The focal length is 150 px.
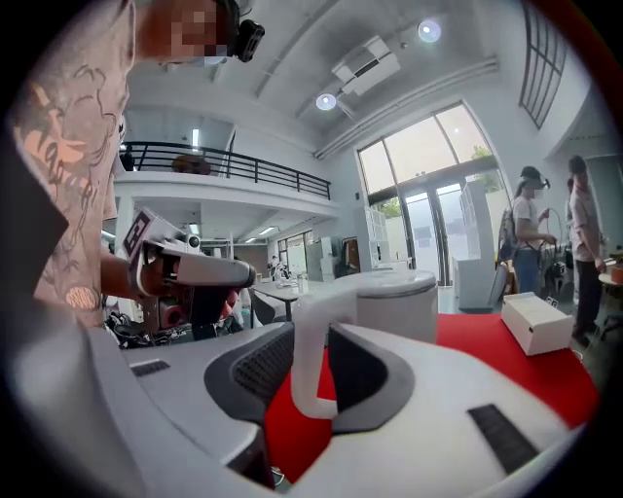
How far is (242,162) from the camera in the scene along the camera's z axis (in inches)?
105.80

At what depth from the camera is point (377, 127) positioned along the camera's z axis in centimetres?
284.6

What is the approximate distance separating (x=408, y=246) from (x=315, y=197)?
243.7 cm

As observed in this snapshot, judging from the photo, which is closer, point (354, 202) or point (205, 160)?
point (205, 160)

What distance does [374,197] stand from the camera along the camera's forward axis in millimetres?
3308

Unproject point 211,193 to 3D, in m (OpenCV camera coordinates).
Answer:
(-1.766, -0.955, 2.198)

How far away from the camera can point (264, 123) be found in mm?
2970

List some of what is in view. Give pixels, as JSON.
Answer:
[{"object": "handle", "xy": [310, 375]}]

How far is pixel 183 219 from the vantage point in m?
2.79

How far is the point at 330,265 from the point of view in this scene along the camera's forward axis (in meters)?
3.65

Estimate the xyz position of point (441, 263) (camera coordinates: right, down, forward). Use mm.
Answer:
(2620, 322, 2397)

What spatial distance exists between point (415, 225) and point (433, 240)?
514 mm

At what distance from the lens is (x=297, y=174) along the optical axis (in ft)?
11.26

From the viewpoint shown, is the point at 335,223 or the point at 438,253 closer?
the point at 438,253

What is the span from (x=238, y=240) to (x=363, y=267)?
4.59 metres

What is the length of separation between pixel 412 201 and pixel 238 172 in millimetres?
3799

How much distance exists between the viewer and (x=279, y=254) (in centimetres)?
557.0
